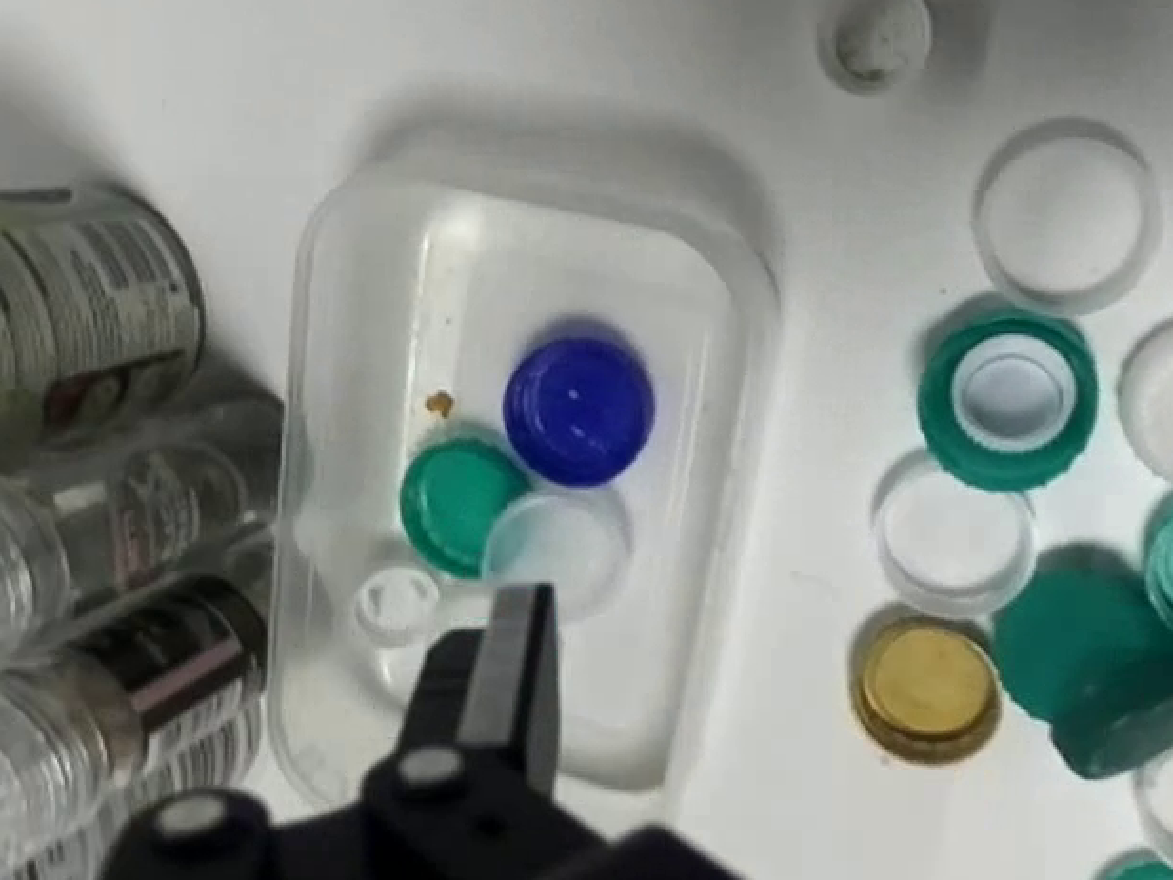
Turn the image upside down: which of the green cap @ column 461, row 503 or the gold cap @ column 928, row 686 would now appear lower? The green cap.
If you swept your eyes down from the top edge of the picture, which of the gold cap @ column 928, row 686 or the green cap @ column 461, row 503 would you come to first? The green cap.
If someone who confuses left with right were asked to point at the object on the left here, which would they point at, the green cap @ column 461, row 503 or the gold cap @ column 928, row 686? The gold cap.
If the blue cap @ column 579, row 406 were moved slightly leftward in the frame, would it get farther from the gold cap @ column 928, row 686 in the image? Yes.
